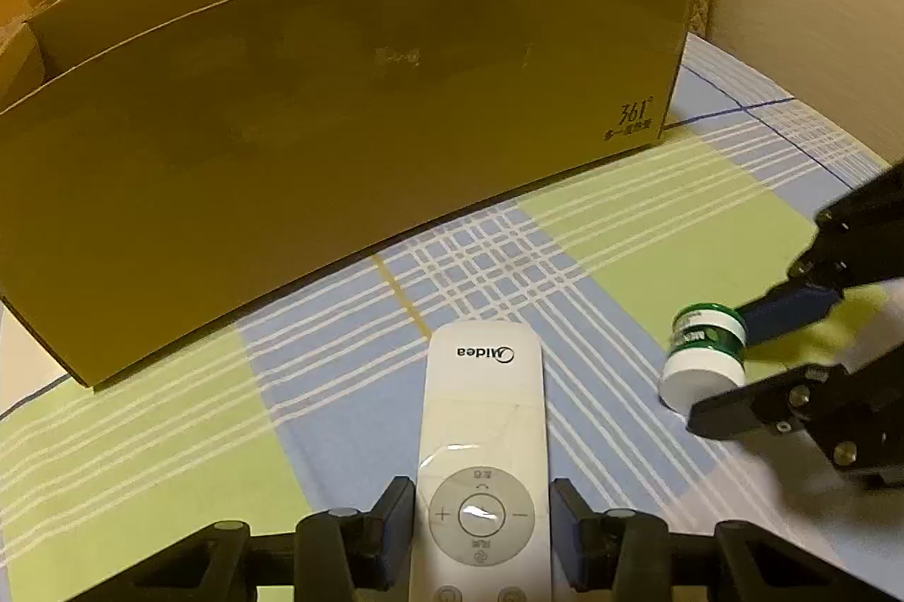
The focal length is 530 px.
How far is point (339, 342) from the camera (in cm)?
20.2
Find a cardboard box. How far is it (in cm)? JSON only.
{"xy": [189, 135], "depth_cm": 13.5}
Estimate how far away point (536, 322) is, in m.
0.21
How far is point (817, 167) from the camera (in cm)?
28.5
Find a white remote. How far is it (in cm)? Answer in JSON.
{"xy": [482, 528], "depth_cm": 14.4}
